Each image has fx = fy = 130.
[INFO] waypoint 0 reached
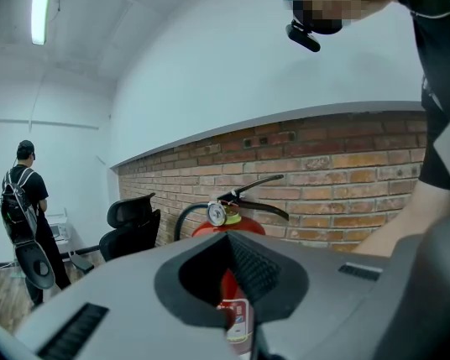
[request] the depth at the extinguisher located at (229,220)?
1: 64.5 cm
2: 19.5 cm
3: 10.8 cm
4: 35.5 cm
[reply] 2
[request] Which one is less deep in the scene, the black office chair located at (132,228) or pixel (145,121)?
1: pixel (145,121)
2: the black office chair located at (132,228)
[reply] 2
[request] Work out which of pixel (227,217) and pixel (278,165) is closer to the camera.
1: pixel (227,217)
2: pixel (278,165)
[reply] 1
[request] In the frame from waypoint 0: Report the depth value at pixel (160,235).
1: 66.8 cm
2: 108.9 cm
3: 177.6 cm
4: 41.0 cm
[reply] 2
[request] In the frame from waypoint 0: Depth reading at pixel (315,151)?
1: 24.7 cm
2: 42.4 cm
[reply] 2
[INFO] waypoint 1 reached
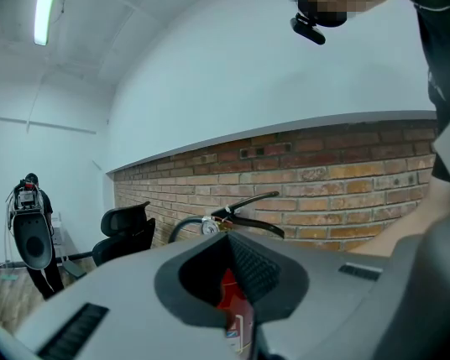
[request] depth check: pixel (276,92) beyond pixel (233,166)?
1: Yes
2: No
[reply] 2
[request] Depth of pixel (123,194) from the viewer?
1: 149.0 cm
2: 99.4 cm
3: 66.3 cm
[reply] 1
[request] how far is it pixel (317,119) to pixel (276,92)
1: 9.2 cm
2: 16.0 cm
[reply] 2
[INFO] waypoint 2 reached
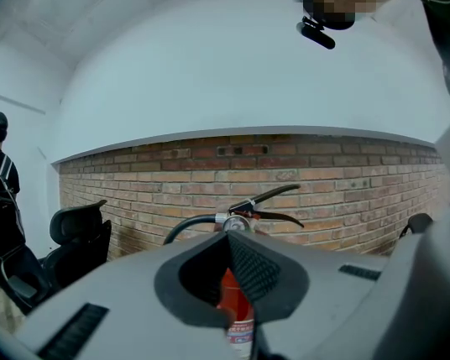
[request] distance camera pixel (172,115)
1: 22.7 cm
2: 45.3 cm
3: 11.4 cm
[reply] 2
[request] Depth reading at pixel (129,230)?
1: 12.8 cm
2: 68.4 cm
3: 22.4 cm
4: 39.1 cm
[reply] 2
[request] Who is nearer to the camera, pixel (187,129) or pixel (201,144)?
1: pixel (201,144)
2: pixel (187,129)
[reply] 2
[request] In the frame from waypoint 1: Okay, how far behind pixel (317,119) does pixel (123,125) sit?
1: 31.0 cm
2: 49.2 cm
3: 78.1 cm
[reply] 3
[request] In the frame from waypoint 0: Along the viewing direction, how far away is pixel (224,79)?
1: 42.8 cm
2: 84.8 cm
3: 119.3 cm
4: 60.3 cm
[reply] 1
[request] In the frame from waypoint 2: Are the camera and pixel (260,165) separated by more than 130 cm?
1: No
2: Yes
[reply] 1
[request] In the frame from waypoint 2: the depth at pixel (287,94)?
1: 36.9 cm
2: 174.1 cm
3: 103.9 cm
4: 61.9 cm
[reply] 1
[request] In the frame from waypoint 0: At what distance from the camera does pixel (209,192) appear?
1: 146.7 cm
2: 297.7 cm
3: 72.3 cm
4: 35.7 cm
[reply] 3
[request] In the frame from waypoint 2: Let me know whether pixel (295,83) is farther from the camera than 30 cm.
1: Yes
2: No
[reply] 1
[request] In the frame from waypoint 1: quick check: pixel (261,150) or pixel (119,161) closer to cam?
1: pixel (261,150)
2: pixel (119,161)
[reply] 1
